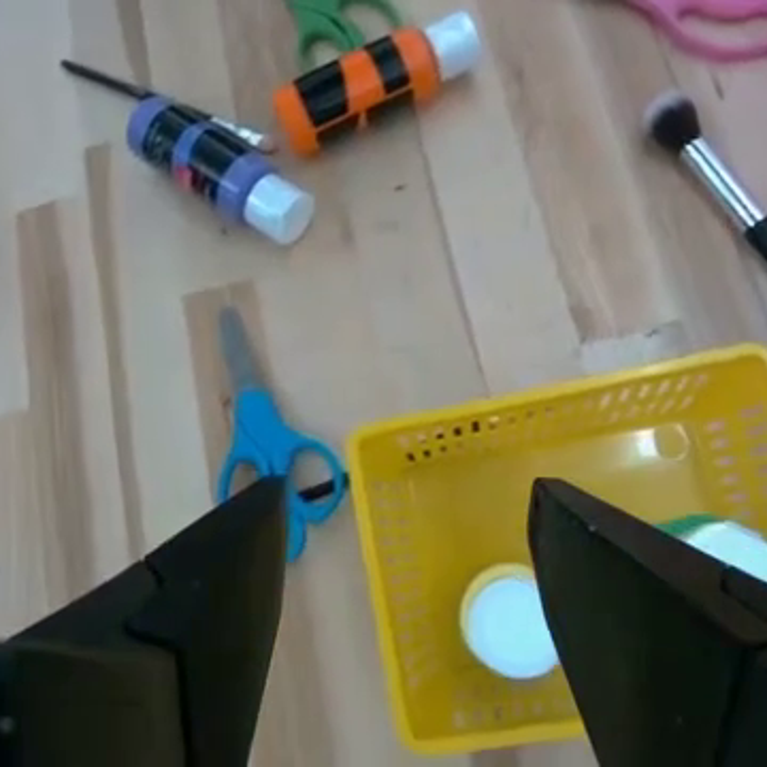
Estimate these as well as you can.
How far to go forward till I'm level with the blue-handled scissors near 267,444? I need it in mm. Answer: About 187 millimeters
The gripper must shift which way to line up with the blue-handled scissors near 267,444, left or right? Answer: Left
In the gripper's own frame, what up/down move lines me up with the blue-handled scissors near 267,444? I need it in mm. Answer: Down: 78 millimeters
